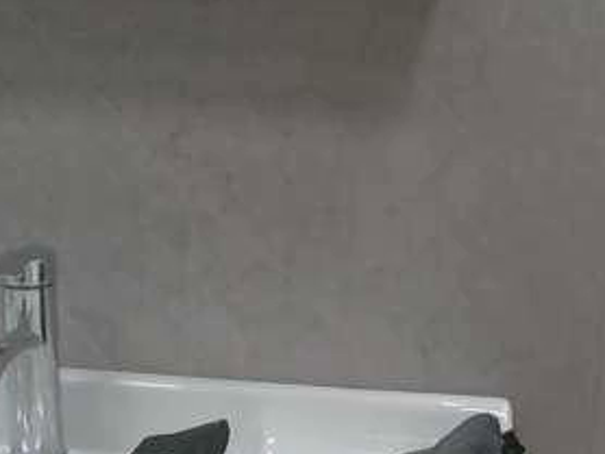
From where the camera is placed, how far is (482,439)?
65.6 centimetres

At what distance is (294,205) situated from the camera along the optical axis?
2.427 feet

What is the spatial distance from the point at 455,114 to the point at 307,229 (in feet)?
0.529

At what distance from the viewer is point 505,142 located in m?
0.704

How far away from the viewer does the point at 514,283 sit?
2.396 ft

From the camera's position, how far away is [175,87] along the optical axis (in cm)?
72.8

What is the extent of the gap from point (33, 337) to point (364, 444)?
0.289m

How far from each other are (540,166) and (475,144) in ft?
0.192

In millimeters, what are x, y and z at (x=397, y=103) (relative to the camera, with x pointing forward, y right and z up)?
(710, 81, 104)

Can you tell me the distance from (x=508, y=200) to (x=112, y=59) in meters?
0.353

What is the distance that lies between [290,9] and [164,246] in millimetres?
232

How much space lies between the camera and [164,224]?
0.756 meters

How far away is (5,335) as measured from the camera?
0.688 m

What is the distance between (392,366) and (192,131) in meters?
0.271

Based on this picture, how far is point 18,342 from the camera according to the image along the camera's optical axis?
682 mm

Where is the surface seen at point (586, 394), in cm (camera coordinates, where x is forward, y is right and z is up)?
(74.5, 25.8, -15.2)

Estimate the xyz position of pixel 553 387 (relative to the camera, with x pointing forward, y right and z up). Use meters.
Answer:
(0.747, 0.228, -0.146)

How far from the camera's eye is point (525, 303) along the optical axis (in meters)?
0.733
